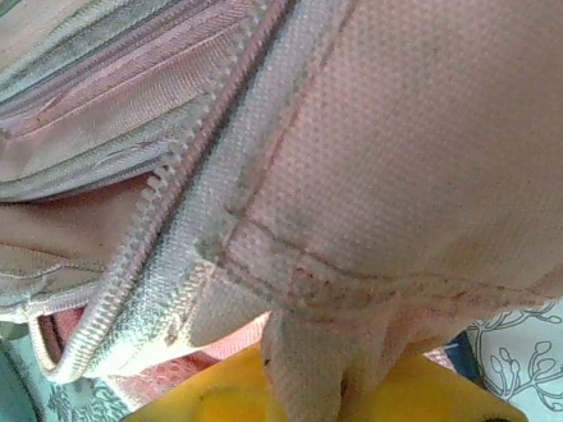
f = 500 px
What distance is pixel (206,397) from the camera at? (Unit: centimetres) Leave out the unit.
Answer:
7.2
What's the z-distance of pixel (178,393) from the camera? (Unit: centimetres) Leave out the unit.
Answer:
7.4
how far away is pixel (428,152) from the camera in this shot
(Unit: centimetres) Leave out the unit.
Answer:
5.7
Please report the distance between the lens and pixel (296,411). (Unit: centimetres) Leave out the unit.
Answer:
6.6
